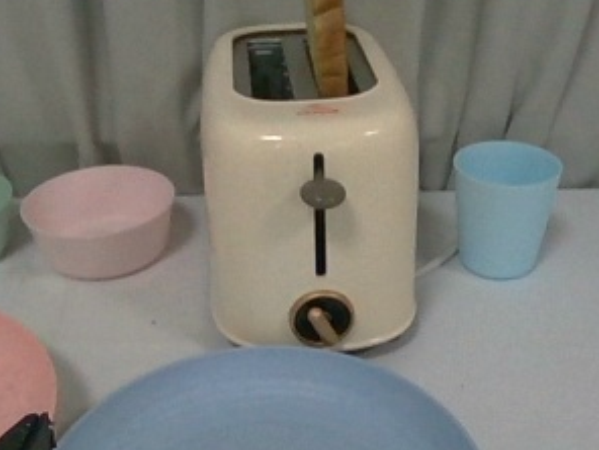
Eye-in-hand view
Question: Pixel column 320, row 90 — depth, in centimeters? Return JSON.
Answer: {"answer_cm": 50.0}

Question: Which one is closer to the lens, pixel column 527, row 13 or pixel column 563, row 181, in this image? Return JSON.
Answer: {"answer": "pixel column 527, row 13"}

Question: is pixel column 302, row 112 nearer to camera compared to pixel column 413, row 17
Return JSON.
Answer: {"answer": true}

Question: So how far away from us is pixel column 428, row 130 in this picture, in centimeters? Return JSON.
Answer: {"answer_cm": 67.4}

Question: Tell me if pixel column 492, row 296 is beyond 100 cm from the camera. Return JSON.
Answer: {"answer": false}

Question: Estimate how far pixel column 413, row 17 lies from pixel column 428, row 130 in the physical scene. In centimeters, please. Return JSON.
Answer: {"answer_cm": 10.8}

